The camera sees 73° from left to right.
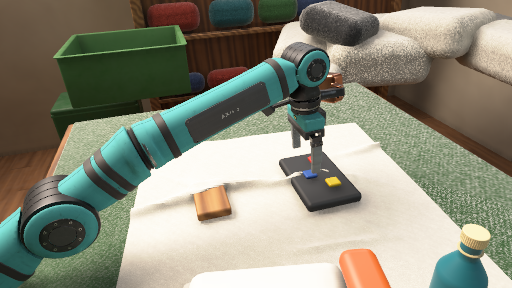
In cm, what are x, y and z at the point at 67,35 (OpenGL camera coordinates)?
(-132.1, 76.0, -242.8)

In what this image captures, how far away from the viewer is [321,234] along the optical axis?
2.459ft

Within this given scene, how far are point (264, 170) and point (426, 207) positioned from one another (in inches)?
16.35

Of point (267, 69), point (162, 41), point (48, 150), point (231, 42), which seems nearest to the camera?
point (267, 69)

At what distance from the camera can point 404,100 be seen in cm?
331.3

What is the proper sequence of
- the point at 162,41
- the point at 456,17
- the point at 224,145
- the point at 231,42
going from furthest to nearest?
the point at 231,42 > the point at 162,41 > the point at 456,17 > the point at 224,145

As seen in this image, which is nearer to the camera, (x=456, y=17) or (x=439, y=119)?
(x=456, y=17)

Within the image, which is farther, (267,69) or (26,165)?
(26,165)

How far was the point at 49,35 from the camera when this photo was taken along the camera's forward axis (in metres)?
2.40

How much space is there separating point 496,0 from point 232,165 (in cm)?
229.1

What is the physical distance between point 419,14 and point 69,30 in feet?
7.30

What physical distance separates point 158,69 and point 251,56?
830 millimetres

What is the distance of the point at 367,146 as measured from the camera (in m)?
1.04

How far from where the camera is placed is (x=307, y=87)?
71.5cm

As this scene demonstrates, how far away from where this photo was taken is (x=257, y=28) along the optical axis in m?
2.18

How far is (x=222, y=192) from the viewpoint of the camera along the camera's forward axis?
2.799 feet

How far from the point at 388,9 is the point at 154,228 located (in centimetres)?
228.0

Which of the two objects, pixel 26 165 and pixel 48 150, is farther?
pixel 48 150

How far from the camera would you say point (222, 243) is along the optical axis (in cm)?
73.8

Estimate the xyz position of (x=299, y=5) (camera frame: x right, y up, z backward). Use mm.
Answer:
(277, 882, -2207)

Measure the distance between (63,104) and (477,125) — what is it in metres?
2.85

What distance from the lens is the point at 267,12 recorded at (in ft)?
7.05

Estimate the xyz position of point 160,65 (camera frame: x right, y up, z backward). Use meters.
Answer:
(-0.444, 0.365, -1.612)
